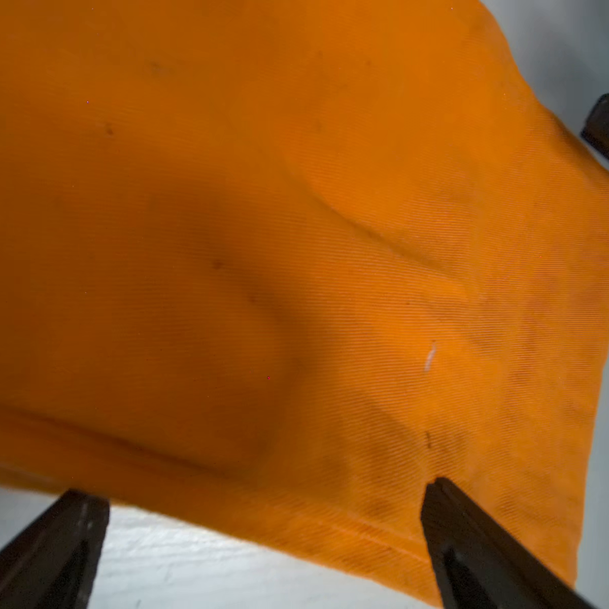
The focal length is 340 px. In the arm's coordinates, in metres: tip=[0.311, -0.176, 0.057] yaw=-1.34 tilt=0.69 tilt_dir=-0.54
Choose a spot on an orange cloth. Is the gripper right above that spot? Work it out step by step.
Orange cloth: pixel (204, 261)
Going straight down, the gripper lands at: (231, 455)
Gap right in the picture: about -0.009 m
Gap up in the picture: about 0.063 m
Picture right, in the arm's axes = (cos(yaw), sin(yaw)) = (cos(-1.34), sin(-1.34)) = (0.229, -0.973)
Picture up, in the arm's axes = (-sin(yaw), cos(yaw)) = (0.973, 0.229)
Move = gap right * picture right + gap up * picture up = -0.009 * (0.229, -0.973) + 0.063 * (0.973, 0.229) = (0.059, 0.023) m
New position = tip + move = (0.311, -0.176) + (0.059, 0.023) = (0.370, -0.153) m
Distance to move = sqrt(0.059^2 + 0.023^2) = 0.063 m
Lined up (within 0.02 m)? 0.063 >= 0.02, so no
